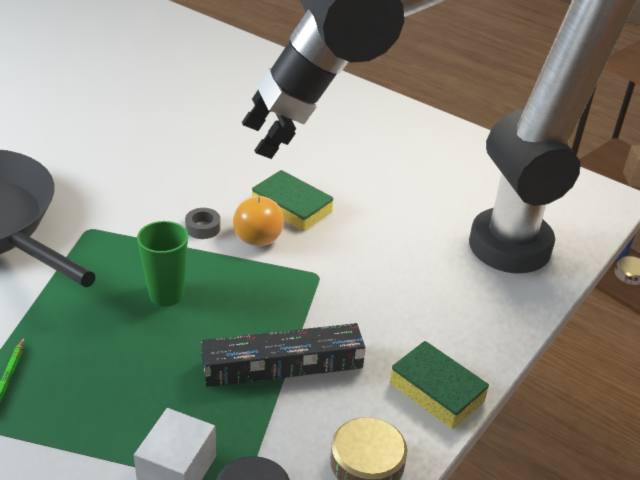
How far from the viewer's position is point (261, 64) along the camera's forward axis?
1.74 metres

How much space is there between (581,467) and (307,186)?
38.67 inches

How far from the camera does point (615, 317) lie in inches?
91.15

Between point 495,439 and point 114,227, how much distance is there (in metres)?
1.05

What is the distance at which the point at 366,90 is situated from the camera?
1.69 m

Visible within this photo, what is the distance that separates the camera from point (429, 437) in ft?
3.50

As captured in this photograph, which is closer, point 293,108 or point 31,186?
point 293,108

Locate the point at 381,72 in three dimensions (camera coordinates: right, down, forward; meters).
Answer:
(0.221, -0.601, 3.247)

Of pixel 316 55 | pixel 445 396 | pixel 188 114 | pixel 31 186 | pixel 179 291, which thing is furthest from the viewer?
pixel 188 114

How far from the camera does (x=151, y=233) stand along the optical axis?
118.7 cm

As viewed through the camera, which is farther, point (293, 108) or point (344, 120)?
point (344, 120)

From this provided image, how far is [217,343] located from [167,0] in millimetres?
1069

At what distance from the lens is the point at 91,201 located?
1.38 m

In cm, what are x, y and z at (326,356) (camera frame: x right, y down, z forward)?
(0.8, 14.3, 111.3)

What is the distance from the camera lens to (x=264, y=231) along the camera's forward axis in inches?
50.33

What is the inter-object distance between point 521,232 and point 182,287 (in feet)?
1.58

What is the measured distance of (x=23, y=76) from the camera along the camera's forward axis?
1.66 meters
